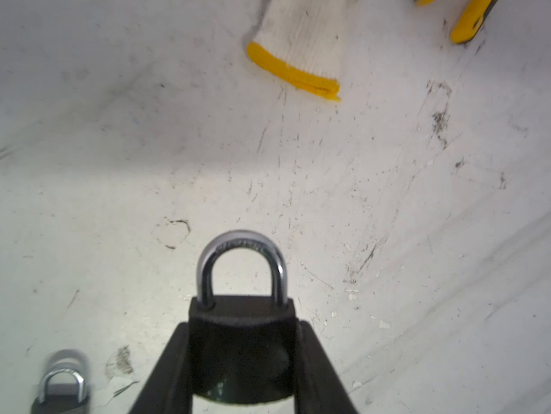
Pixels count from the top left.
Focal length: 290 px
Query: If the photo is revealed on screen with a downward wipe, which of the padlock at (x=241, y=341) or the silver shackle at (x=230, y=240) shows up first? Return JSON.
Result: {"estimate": "the silver shackle"}
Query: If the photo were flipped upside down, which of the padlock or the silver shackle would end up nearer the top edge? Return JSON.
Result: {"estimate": "the padlock"}
